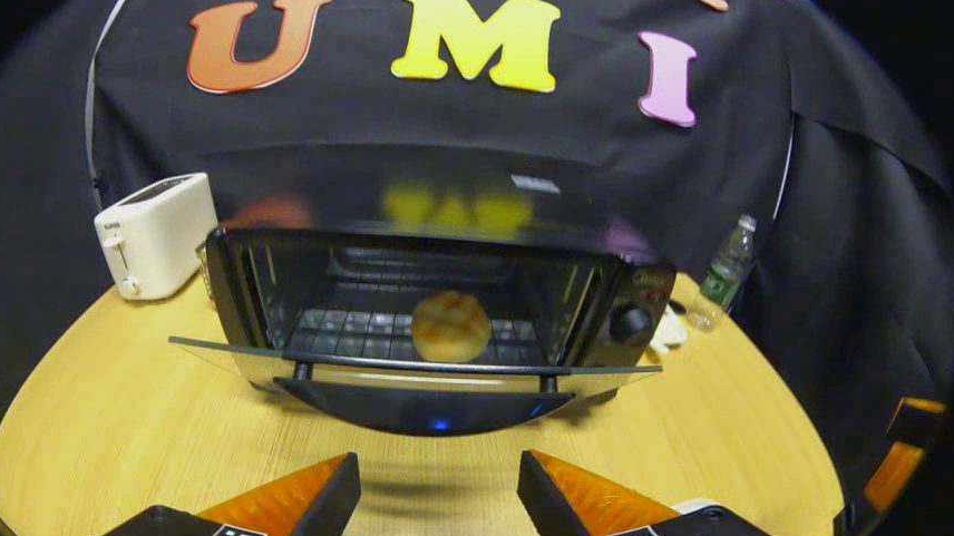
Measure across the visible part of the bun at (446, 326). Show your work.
Physical span ~ 6.2 cm
Endpoints: (411, 326), (489, 326)
Span in pixels = 489 - 411 = 78 px
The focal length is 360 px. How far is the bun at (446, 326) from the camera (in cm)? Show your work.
Distance = focal length * physical span / span in pixels = 360 * 6.2 / 78 = 28.6 cm
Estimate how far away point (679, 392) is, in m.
0.327
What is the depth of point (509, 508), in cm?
21.7
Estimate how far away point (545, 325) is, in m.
0.297
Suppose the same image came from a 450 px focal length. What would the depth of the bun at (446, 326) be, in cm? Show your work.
Distance = focal length * physical span / span in pixels = 450 * 6.2 / 78 = 35.8 cm
